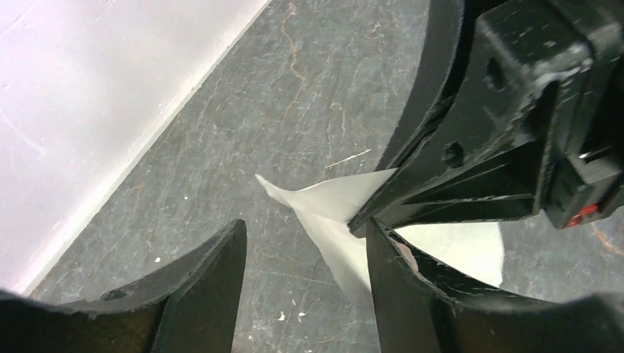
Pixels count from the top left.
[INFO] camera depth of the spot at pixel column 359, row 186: 0.151 meters
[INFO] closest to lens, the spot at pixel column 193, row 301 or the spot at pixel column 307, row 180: the spot at pixel column 193, row 301
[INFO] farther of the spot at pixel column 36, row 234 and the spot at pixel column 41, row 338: the spot at pixel column 36, row 234
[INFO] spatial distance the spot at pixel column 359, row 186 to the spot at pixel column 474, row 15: 0.080 meters
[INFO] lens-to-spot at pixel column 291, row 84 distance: 0.582 meters
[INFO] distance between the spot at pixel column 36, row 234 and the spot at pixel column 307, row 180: 0.416 meters
